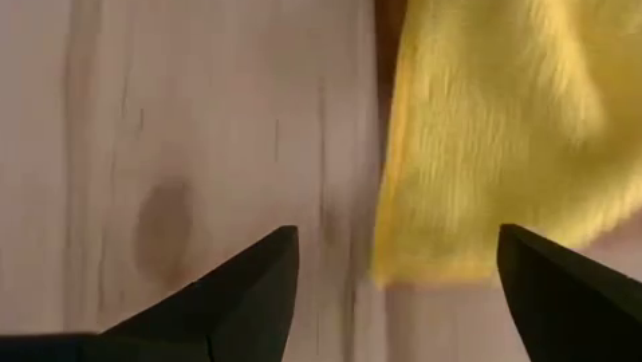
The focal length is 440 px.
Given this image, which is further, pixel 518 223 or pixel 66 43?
pixel 66 43

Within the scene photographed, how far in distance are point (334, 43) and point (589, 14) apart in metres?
0.078

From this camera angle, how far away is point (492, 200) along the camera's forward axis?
12.2 cm

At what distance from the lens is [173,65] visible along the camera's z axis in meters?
0.137

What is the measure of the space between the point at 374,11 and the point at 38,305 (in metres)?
0.132

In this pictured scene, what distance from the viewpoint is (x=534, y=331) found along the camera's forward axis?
0.278 ft

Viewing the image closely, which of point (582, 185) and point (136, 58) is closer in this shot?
point (582, 185)

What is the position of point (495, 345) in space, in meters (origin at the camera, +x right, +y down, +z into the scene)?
(0.050, 0.047, 0.122)

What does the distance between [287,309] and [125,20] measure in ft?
0.343

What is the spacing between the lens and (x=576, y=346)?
0.071 meters

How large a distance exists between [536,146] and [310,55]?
0.073 meters

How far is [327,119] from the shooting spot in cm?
13.2

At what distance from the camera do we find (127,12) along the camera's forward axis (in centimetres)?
14.0

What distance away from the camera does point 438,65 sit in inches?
4.93

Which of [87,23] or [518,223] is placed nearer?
[518,223]

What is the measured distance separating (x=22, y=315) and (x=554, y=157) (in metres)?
0.161

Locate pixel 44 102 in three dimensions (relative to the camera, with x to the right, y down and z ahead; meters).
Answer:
(-0.084, -0.024, 0.140)

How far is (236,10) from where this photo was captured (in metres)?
0.138

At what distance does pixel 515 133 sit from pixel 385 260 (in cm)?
5.3

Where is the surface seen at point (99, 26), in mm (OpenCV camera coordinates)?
(-69, -49, 141)

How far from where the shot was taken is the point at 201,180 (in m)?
0.133
